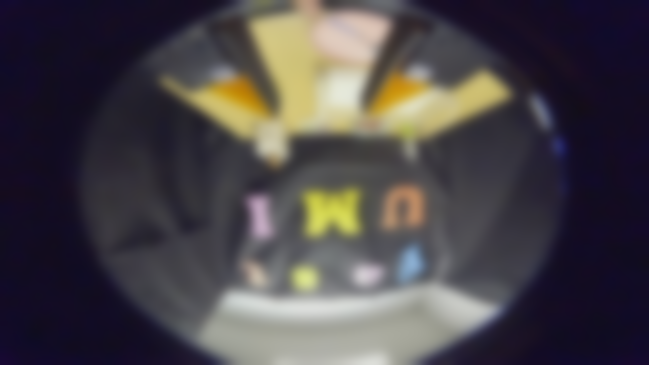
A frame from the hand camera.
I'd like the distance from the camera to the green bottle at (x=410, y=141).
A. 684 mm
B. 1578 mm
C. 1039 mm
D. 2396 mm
A. 684 mm
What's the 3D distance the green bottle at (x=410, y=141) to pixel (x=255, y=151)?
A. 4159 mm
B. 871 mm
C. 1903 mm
B. 871 mm
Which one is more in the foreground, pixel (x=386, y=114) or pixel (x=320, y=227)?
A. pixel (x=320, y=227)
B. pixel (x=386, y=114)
B. pixel (x=386, y=114)
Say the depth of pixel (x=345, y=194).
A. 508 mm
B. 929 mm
B. 929 mm
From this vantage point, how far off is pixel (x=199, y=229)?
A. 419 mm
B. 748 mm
B. 748 mm
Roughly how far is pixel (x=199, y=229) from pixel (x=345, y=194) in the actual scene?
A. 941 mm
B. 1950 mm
A. 941 mm
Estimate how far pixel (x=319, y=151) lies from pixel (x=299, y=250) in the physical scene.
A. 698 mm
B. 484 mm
A. 698 mm
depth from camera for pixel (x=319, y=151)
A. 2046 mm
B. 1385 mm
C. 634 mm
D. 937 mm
D. 937 mm
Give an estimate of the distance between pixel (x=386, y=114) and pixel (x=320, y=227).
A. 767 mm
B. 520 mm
A. 767 mm
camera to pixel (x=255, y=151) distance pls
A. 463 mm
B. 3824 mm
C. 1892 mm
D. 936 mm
D. 936 mm
